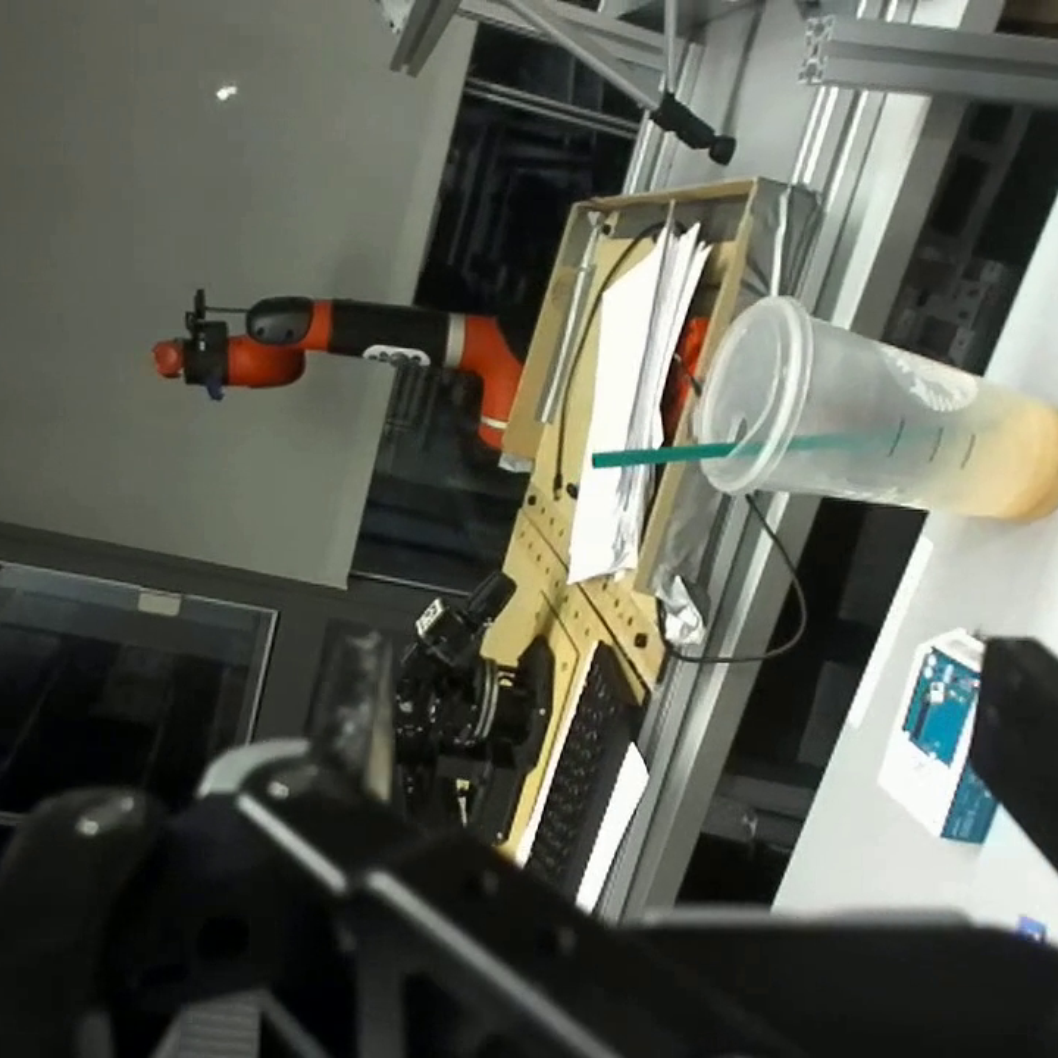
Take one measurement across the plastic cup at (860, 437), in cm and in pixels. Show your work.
Real span ≈ 18.8 cm
Opposite edges: (707, 375), (1048, 513)
Span in pixels = √((1048 − 707)² + (513 − 375)²) = 368 px
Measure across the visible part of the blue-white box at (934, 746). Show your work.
Real span ≈ 10.3 cm
Opposite edges: (924, 643), (943, 837)
Span in pixels = √((943 − 924)² + (837 − 643)²) = 195 px
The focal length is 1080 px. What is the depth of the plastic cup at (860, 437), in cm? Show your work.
Distance from the camera = focal length × real span ÷ span in pixels = 1080 × 18.8 ÷ 368 = 55.2 cm
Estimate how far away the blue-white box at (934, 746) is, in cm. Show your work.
Distance from the camera = focal length × real span ÷ span in pixels = 1080 × 10.3 ÷ 195 = 57.0 cm
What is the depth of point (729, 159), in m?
1.09
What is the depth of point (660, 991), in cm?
7.6
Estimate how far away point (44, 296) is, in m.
2.14
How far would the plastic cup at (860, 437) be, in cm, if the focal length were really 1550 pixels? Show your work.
Distance from the camera = focal length × real span ÷ span in pixels = 1550 × 18.8 ÷ 368 = 79.2 cm
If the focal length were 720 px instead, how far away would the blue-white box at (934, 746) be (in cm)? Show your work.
Distance from the camera = focal length × real span ÷ span in pixels = 720 × 10.3 ÷ 195 = 38.0 cm
